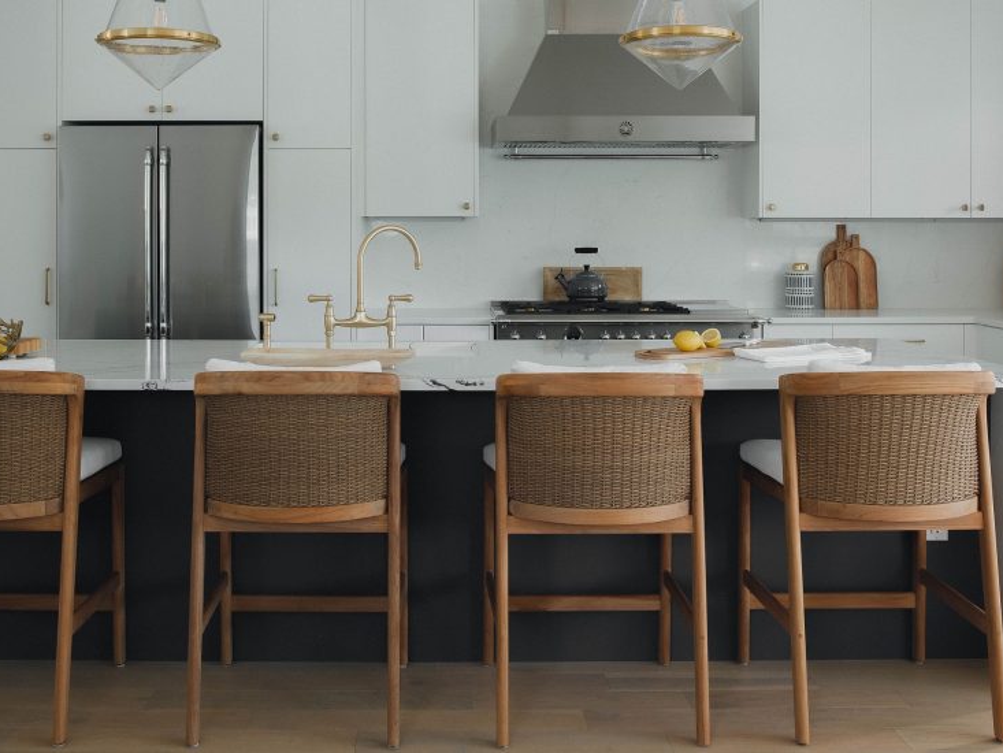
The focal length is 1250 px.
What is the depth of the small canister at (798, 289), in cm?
584.8
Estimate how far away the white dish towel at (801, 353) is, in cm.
331.2
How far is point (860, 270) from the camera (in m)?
5.922
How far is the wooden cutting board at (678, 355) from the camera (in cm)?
351.0
